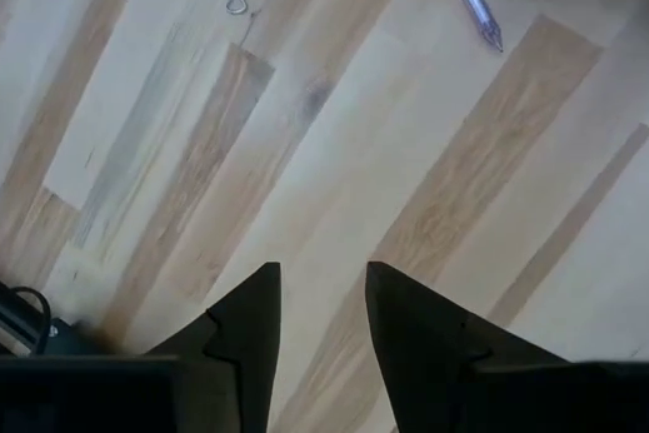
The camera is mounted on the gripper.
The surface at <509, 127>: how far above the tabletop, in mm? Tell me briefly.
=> It's 0 millimeters up.
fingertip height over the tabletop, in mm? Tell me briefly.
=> The drop is 195 millimeters.
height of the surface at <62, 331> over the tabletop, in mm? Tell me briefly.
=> It's 23 millimeters up.
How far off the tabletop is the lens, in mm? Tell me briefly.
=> The camera is at 301 millimeters.
